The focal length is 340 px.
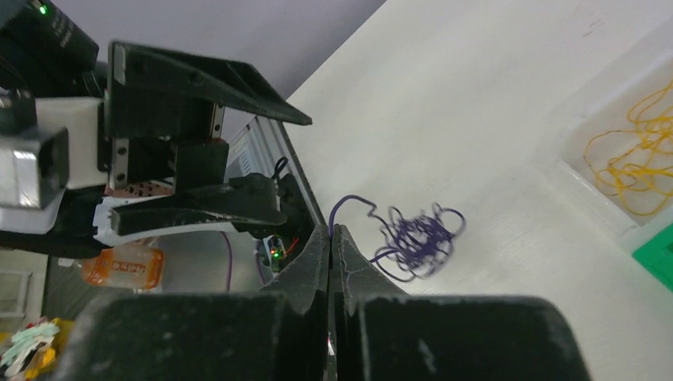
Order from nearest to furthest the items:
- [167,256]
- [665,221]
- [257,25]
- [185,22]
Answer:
[665,221]
[185,22]
[257,25]
[167,256]

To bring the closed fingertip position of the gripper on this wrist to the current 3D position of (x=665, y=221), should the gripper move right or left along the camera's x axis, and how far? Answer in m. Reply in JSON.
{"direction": "right", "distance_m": 0.277}

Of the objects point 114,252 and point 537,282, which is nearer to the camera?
point 537,282

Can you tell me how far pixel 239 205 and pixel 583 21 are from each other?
0.481 meters

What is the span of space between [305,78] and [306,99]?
0.316 feet

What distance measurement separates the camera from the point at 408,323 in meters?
0.033

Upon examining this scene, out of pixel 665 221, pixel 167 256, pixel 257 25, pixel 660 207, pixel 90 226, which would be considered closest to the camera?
pixel 665 221

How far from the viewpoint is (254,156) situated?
29.80 inches

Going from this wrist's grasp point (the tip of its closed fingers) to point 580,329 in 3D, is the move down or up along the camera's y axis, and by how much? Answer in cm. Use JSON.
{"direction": "down", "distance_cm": 12.4}

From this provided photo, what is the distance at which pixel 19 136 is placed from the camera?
0.176 meters

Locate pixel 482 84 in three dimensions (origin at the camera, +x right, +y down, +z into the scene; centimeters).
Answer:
(21.1, -15.4, 48.9)

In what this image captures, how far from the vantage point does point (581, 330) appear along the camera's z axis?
0.345 m

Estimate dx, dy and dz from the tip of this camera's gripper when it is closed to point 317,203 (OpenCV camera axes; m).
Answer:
(-0.028, 0.004, 0.459)

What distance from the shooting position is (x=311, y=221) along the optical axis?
596 millimetres

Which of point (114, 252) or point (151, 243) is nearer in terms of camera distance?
point (114, 252)

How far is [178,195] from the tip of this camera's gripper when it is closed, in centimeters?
16.2

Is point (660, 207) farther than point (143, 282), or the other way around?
point (143, 282)

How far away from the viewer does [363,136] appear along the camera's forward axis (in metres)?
0.592

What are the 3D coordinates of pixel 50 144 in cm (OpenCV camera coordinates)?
(-15.7, -2.6, 18.8)

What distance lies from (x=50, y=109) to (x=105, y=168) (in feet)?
0.158

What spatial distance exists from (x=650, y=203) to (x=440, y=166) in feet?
0.750

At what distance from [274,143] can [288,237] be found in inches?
9.15

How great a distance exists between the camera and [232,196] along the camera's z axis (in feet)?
0.932

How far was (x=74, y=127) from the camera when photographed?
0.685 ft

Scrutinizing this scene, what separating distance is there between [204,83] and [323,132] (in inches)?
17.20

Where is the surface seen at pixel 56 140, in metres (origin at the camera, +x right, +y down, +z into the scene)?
(-0.158, -0.029, 0.193)

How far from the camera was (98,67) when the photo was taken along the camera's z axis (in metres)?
0.262
